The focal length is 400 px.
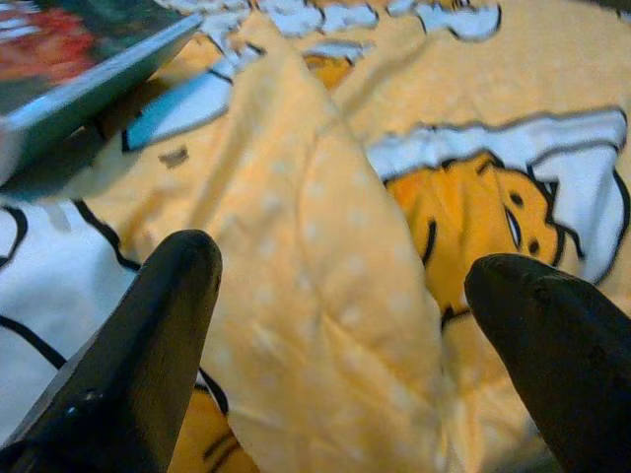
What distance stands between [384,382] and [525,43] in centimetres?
41.2

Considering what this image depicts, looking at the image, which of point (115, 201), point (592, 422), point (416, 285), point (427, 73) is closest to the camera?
point (592, 422)

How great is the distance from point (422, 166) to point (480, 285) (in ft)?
0.689

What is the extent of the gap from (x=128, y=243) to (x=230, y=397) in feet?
0.349

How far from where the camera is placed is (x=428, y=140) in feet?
1.041

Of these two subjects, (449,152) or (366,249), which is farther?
(449,152)

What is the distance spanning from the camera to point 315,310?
0.706 feet

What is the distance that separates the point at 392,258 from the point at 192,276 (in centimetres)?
14.8

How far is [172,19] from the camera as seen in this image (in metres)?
0.337

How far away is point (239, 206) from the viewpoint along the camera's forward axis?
234 millimetres

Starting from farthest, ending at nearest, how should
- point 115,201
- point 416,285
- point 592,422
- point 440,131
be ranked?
point 440,131 → point 115,201 → point 416,285 → point 592,422

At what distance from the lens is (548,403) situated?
3.01 inches

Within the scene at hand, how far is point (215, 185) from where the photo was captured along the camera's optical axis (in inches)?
9.69

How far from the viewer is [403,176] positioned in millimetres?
289

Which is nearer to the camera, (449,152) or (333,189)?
(333,189)

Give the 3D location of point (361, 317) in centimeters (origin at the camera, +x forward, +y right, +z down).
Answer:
(21.4, 2.5, 4.4)

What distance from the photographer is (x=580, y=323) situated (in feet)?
0.222

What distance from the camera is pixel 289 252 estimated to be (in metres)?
0.221

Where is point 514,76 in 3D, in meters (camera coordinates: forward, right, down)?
(0.381, 0.192, -0.153)

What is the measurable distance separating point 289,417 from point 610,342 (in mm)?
193

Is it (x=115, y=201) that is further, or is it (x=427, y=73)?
(x=427, y=73)

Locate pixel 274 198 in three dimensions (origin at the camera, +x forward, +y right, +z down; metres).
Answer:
(0.233, -0.023, -0.021)

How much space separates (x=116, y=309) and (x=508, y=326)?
0.080 metres
